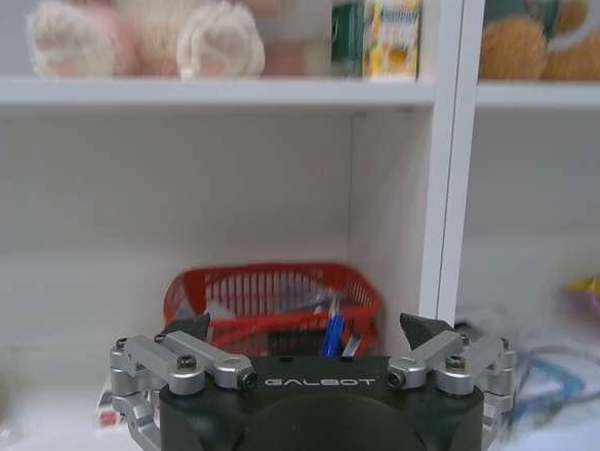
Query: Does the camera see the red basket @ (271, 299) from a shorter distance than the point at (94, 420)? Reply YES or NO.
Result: NO
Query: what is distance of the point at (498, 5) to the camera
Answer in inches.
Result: 17.7 inches
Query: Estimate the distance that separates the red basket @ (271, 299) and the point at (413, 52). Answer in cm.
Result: 38.1 centimetres
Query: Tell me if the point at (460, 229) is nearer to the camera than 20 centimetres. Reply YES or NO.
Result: NO
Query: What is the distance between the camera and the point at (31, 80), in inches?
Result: 11.2 inches
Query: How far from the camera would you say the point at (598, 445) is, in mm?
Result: 390 millimetres
